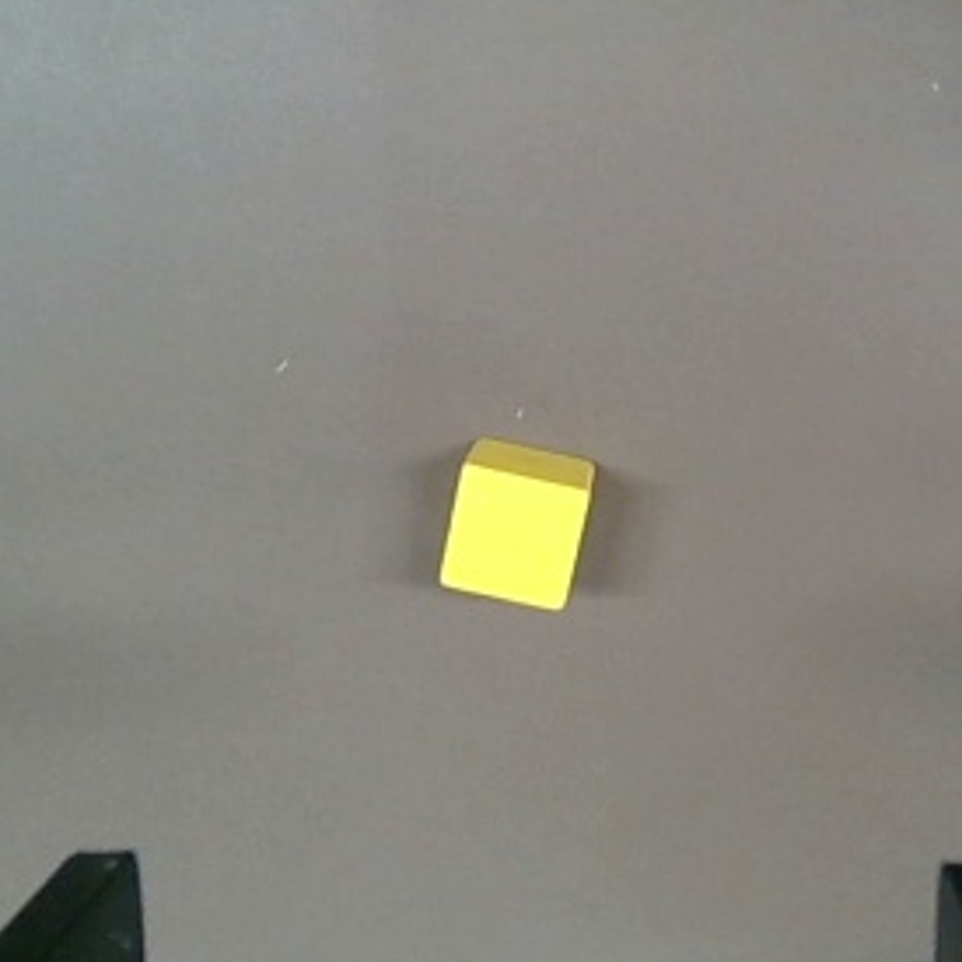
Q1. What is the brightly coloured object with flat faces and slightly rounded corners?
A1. It is a yellow toy-like block.

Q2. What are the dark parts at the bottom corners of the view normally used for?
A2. Gripping and picking up objects

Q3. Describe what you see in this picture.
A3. A small yellow block sits on a plain grey-brown surface, with the dark tips of a gripper showing at the bottom corners.

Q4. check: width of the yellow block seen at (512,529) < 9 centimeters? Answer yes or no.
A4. Yes

